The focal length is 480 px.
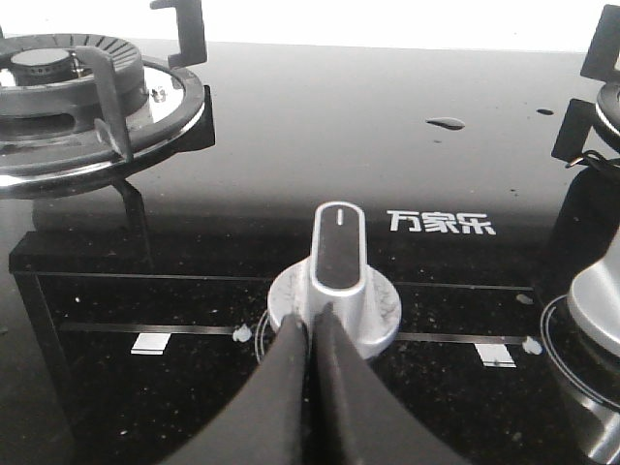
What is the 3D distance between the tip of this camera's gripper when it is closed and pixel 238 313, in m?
0.060

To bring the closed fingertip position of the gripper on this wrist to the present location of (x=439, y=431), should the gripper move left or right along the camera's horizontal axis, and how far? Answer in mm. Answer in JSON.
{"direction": "right", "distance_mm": 37}

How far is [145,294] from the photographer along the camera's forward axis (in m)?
0.179

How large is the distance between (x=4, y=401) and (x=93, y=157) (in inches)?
5.53

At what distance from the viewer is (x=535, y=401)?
0.147m

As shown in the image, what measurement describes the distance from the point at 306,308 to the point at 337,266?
0.047 ft

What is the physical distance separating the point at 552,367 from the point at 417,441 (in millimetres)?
112

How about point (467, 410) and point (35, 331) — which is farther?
point (35, 331)

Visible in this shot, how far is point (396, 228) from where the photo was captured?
21.7 cm

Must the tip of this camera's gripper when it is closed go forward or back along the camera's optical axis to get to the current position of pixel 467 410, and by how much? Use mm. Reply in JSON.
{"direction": "forward", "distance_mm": 27}

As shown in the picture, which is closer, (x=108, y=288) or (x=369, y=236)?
(x=108, y=288)

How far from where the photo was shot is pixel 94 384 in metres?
0.147

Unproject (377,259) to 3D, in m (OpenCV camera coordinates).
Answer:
(0.028, 0.019, 0.199)

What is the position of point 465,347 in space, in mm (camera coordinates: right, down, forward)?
(52, 45, 162)

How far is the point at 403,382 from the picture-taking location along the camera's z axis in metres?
0.150

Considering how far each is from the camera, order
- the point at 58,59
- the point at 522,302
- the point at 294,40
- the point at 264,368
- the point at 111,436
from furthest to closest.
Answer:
the point at 294,40 → the point at 58,59 → the point at 522,302 → the point at 111,436 → the point at 264,368

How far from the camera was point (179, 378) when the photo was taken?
0.489 ft

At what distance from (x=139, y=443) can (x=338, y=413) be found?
0.084 meters

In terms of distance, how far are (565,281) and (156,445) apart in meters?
0.159

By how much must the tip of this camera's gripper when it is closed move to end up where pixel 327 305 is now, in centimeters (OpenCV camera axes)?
(0.5, -0.9, 0.7)

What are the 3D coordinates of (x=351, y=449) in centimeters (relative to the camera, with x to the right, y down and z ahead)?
(0.5, 3.1, 6.4)

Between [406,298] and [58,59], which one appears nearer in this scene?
[406,298]

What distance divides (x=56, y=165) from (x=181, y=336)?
135 millimetres

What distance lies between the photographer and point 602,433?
0.138 meters

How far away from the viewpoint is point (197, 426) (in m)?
0.136

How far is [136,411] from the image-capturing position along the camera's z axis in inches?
5.50

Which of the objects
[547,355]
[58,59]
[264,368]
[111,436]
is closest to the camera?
[264,368]
